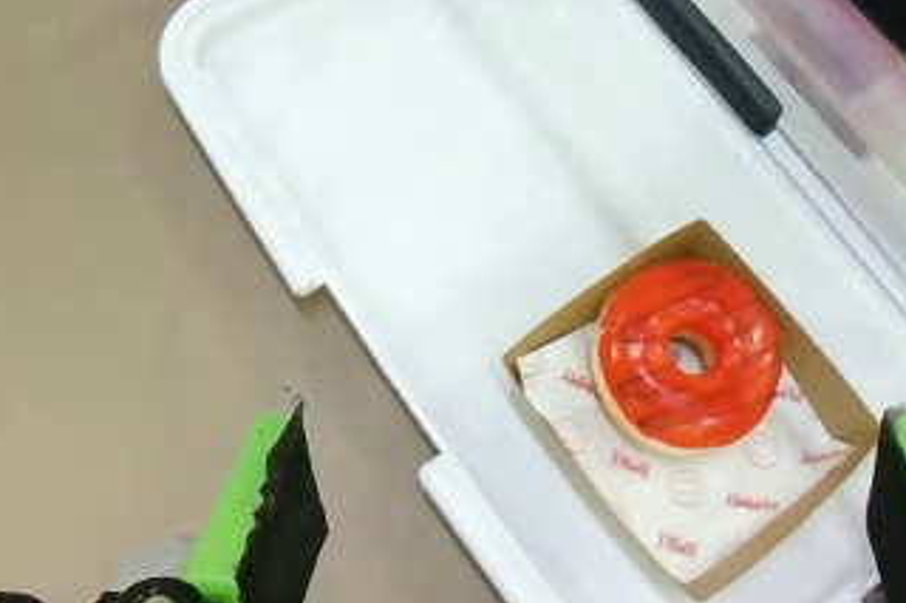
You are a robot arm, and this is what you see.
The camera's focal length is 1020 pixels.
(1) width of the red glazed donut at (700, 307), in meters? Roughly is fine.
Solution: 0.09 m
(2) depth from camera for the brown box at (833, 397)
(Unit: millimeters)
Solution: 484 mm
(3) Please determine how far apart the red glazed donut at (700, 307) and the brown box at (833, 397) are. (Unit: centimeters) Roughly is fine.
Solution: 8 cm
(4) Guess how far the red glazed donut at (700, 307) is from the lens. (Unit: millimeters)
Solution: 479 mm
